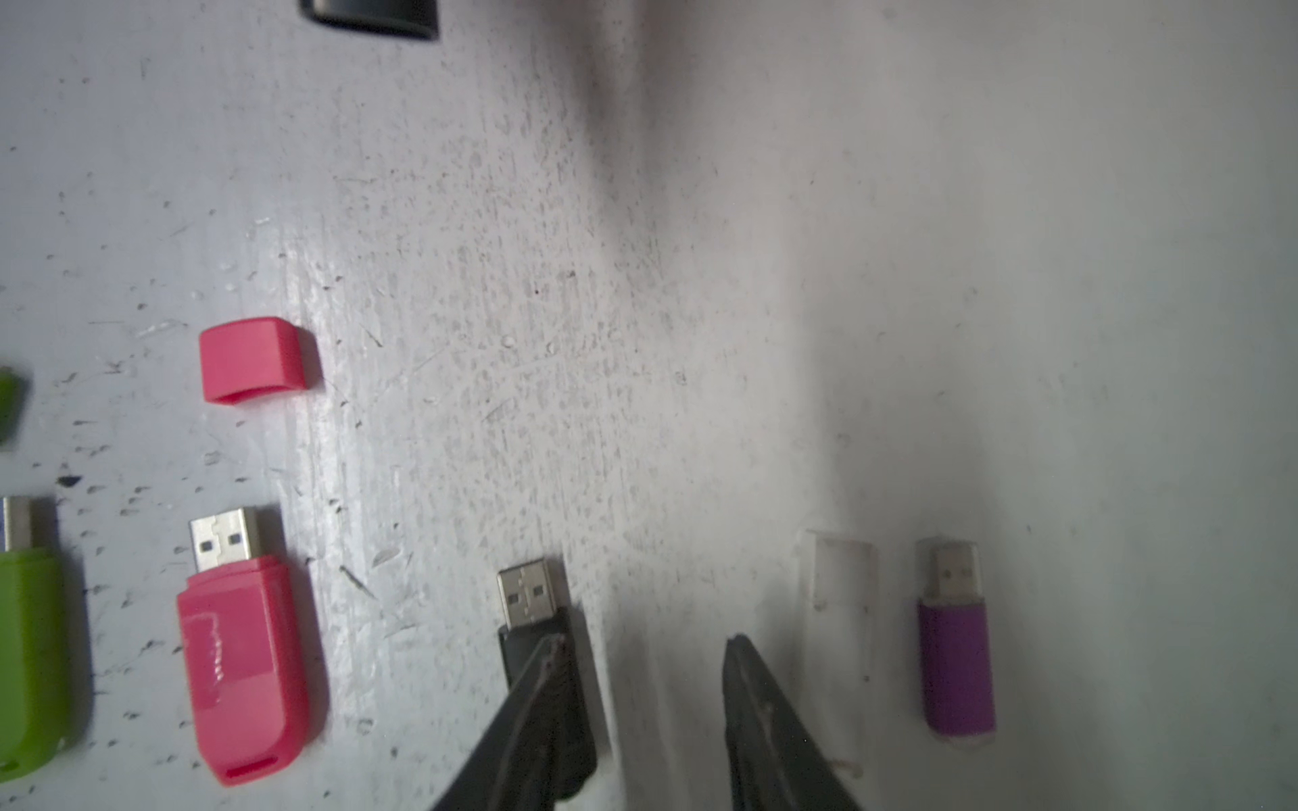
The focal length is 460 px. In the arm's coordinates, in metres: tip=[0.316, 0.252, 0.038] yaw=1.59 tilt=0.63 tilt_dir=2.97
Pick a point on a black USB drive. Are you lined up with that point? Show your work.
Black USB drive: at (535, 611)
Going straight down, the gripper lands at: (633, 623)
Gap right in the picture ~ -0.026 m
Gap up in the picture ~ 0.003 m
Picture right, in the arm's axes = (cos(yaw), sin(yaw)) = (cos(1.59), sin(1.59)) = (-0.019, 1.000)
Picture up, in the arm's axes = (-sin(yaw), cos(yaw)) = (-1.000, -0.019)
Move = gap right * picture right + gap up * picture up = -0.026 * (-0.019, 1.000) + 0.003 * (-1.000, -0.019) = (-0.003, -0.026) m
New position = tip + move = (0.316, 0.252) + (-0.003, -0.026) = (0.313, 0.226) m
Distance to move = sqrt((-0.003)**2 + (-0.026)**2) = 0.026 m
Lined up (within 0.02 m)? 0.026 >= 0.02, so no
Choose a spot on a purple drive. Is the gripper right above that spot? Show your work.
Purple drive: at (956, 630)
Going straight down, the gripper lands at: (633, 623)
Gap right in the picture ~ 0.087 m
Gap up in the picture ~ -0.002 m
Picture right, in the arm's axes = (cos(yaw), sin(yaw)) = (cos(1.59), sin(1.59)) = (-0.019, 1.000)
Picture up, in the arm's axes = (-sin(yaw), cos(yaw)) = (-1.000, -0.019)
Move = gap right * picture right + gap up * picture up = 0.087 * (-0.019, 1.000) + (-0.002) * (-1.000, -0.019) = (0.000, 0.087) m
New position = tip + move = (0.316, 0.252) + (0.000, 0.087) = (0.316, 0.339) m
Distance to move = sqrt(0.000**2 + 0.087**2) = 0.087 m
Lined up (within 0.02 m)? 0.087 >= 0.02, so no
